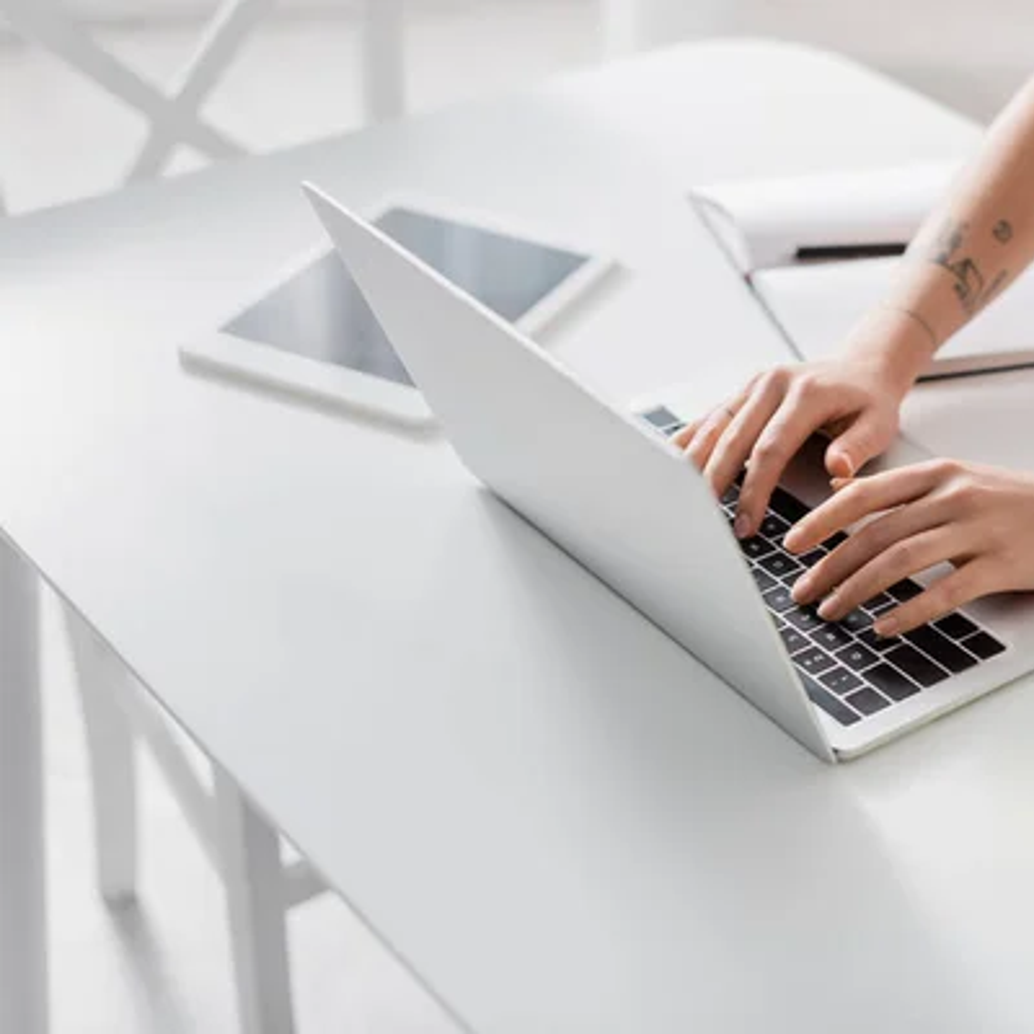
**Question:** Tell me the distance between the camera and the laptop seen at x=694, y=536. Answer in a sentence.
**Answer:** Looking through the camera, the laptop seen at x=694, y=536 is about 1.25 meters away.

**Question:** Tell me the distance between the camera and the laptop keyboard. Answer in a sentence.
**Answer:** Looking through the camera, the laptop keyboard is about 1.38 meters away.

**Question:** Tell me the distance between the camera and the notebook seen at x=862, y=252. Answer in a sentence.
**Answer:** Looking through the camera, the notebook seen at x=862, y=252 is about 1.73 meters away.

